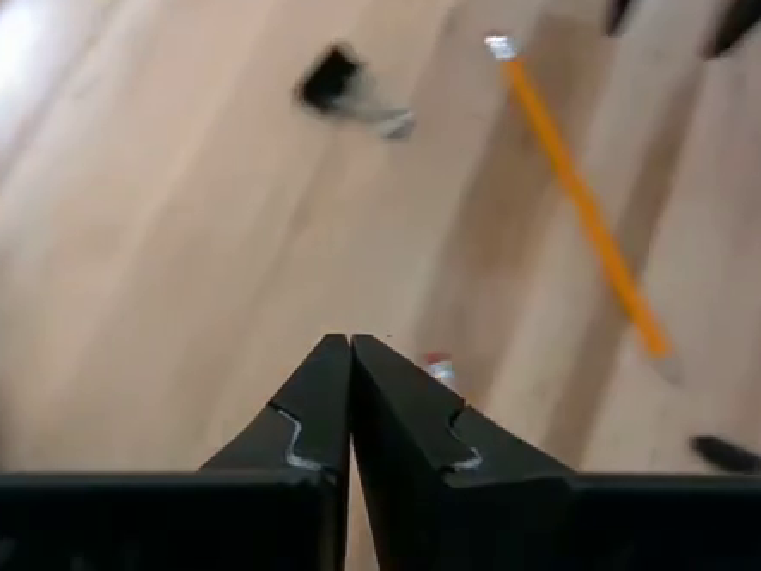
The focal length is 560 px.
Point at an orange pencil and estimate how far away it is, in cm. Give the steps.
Location: (500, 47)
Edges: (495, 35), (664, 362)
Apparent span = √((664 − 495)² + (362 − 35)²) = 368 px
Real span ≈ 18.2 cm
Depth = focal length × real span / apparent span = 560 × 18.2 / 368 = 27.7 cm
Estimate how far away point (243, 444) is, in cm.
6.4
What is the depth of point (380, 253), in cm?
26.8
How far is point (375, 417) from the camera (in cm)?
8.2
